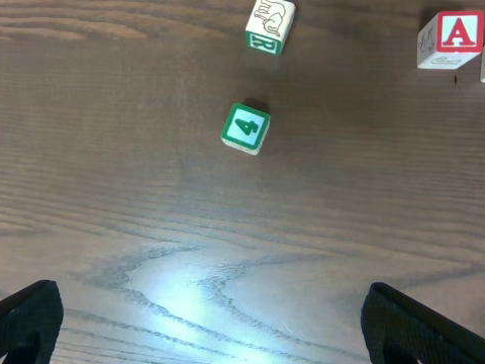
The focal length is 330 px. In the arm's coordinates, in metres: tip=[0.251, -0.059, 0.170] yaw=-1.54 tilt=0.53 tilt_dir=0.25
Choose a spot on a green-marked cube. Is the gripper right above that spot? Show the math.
Green-marked cube: pixel (248, 122)
Going straight down, the gripper lands at: (235, 235)
Offset right in the picture ≈ 0.011 m
Offset up in the picture ≈ 0.088 m
Picture right, in the arm's axes = (cos(yaw), sin(yaw)) = (cos(-1.54), sin(-1.54)) = (0.031, -1.000)
Picture up, in the arm's axes = (-sin(yaw), cos(yaw)) = (1.000, 0.031)
Move = offset right · picture right + offset up · picture up = 0.011 · (0.031, -1.000) + 0.088 · (1.000, 0.031) = (0.088, -0.008) m
Goal = tip + move = (0.251, -0.059) + (0.088, -0.008) = (0.339, -0.067) m
Length of the move = √(0.088² + (-0.008)²) = 0.088 m
Lined up (within 0.02 m)? 0.088 ≥ 0.02, so no
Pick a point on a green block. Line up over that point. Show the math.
Green block: pixel (259, 41)
Going straight down, the gripper lands at: (235, 235)
Offset right in the picture ≈ 0.020 m
Offset up in the picture ≈ 0.155 m
Picture right, in the arm's axes = (cos(yaw), sin(yaw)) = (cos(-1.54), sin(-1.54)) = (0.031, -1.000)
Picture up, in the arm's axes = (-sin(yaw), cos(yaw)) = (1.000, 0.031)
Move = offset right · picture right + offset up · picture up = 0.020 · (0.031, -1.000) + 0.155 · (1.000, 0.031) = (0.156, -0.015) m
Goal = tip + move = (0.251, -0.059) + (0.156, -0.015) = (0.407, -0.074) m
Length of the move = √(0.156² + (-0.015)²) = 0.157 m
Already lined up (within 0.02 m)? 0.157 ≥ 0.02, so no
